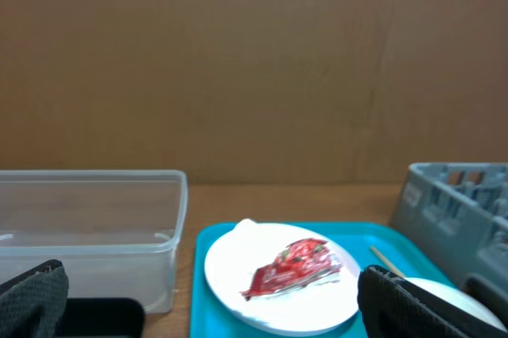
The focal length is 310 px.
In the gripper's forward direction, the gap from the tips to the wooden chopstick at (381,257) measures 24.8 cm.
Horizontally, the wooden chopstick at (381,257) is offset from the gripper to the right.
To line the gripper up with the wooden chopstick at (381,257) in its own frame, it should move 22.7 cm right and 21.7 cm down.
